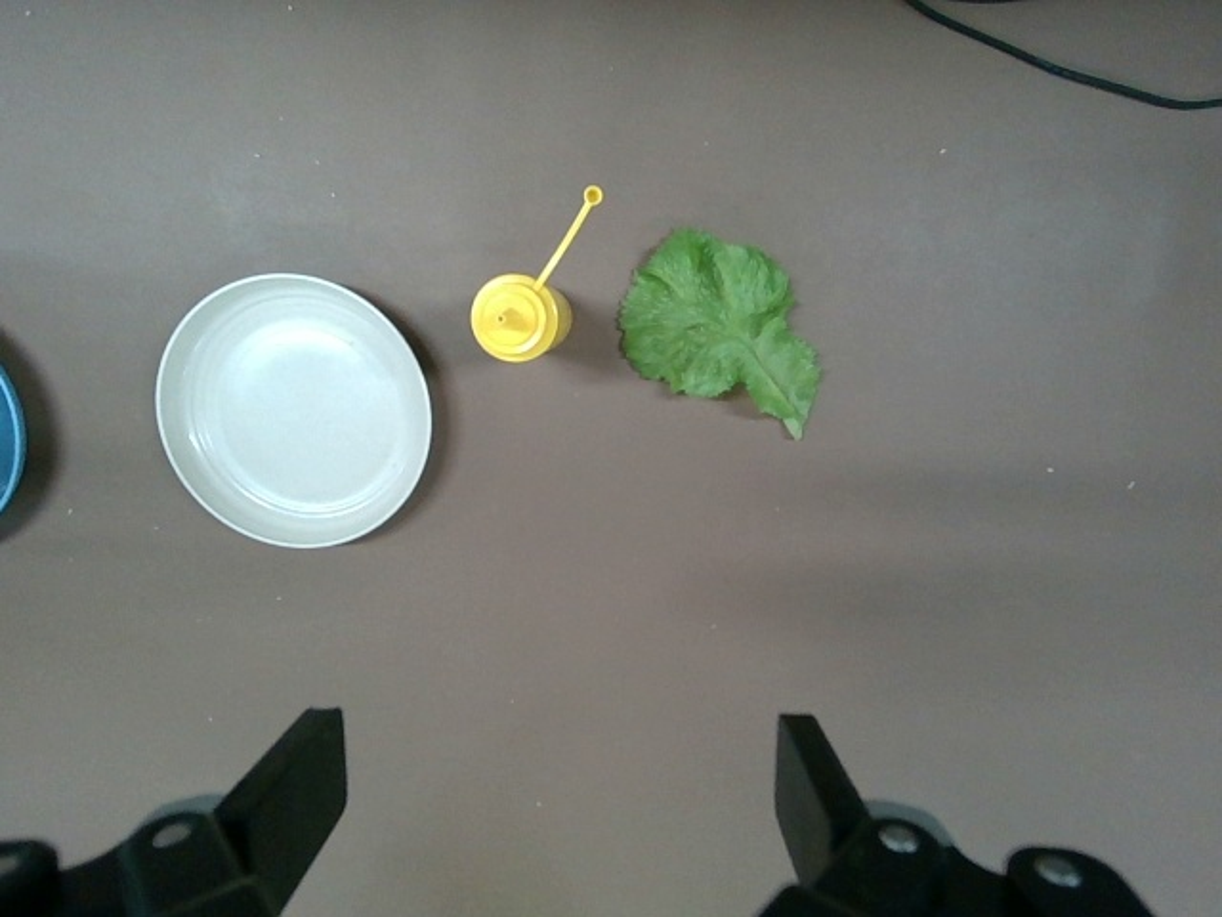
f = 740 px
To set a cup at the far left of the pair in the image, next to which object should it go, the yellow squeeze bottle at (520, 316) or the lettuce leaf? The yellow squeeze bottle
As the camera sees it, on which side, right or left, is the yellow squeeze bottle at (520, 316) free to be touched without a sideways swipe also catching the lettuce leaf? Left
